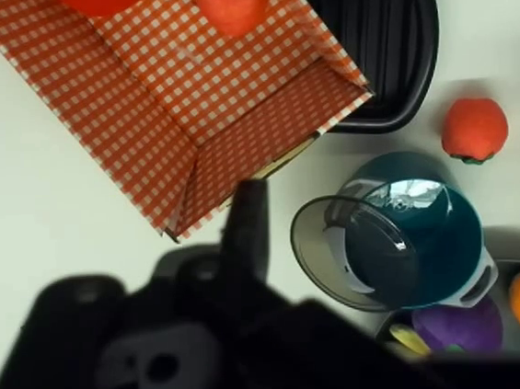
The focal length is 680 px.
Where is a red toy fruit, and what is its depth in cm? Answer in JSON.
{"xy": [473, 128], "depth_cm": 54.7}
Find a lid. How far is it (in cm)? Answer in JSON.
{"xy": [353, 251], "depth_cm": 54.0}
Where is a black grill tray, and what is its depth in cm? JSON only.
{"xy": [402, 32], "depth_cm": 55.6}
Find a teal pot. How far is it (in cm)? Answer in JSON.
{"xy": [452, 238], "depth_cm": 57.8}
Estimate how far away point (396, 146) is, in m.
0.596
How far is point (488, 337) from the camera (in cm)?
58.0
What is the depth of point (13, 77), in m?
0.574
